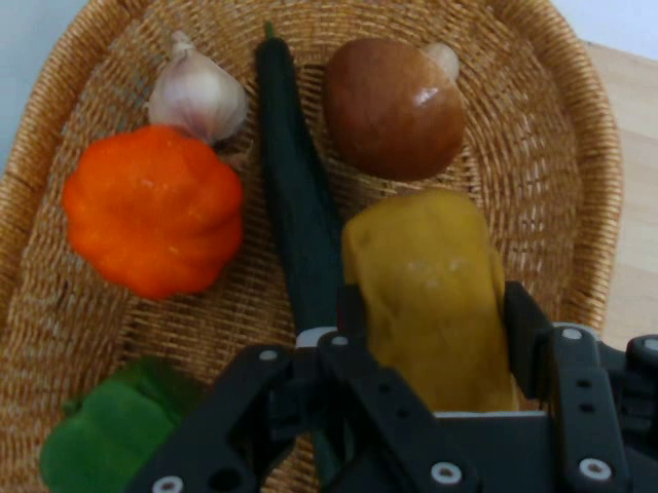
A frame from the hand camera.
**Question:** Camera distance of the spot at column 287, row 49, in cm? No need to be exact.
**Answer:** 32

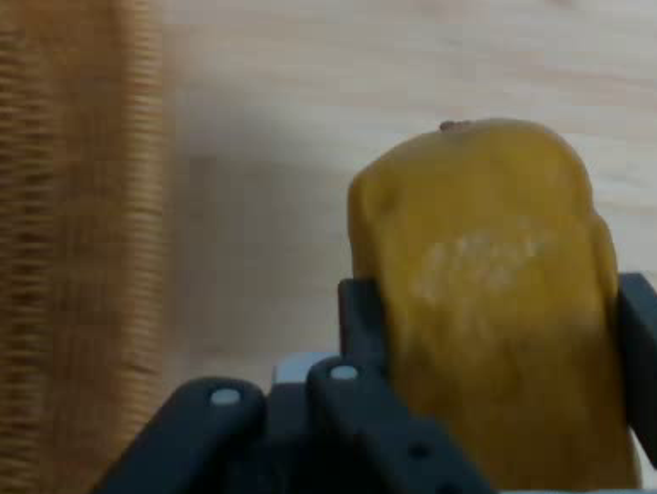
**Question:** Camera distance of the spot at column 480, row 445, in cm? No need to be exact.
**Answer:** 17

